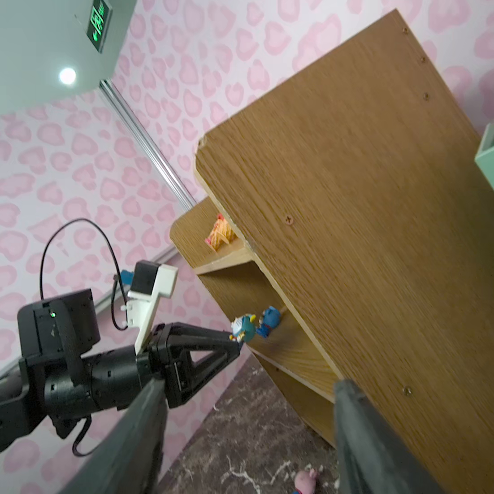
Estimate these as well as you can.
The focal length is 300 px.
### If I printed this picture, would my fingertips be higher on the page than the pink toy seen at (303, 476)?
yes

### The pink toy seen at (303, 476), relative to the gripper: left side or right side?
right

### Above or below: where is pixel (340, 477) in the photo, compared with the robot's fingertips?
below

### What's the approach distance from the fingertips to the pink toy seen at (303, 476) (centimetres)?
16.4

